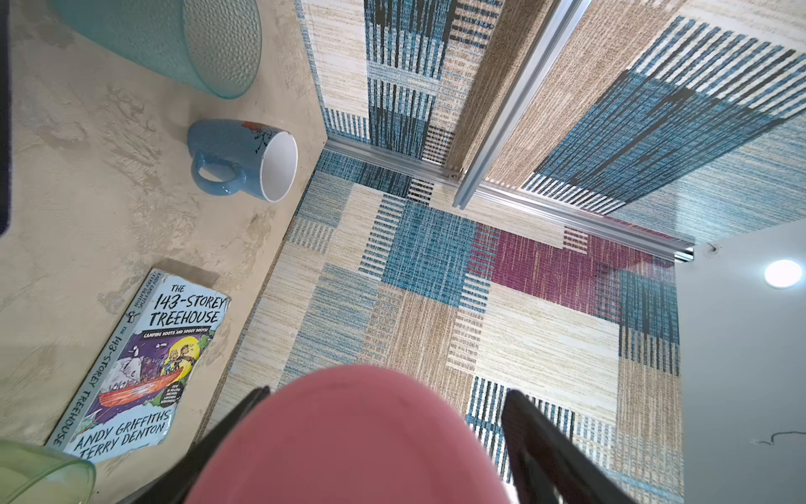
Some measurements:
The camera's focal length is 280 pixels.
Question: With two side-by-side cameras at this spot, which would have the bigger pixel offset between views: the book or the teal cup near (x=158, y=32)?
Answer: The teal cup.

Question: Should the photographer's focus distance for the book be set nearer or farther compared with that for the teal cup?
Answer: Farther.

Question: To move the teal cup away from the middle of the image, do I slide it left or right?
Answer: Left.

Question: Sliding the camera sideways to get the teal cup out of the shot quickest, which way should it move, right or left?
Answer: Right.

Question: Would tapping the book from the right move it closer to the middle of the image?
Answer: No.

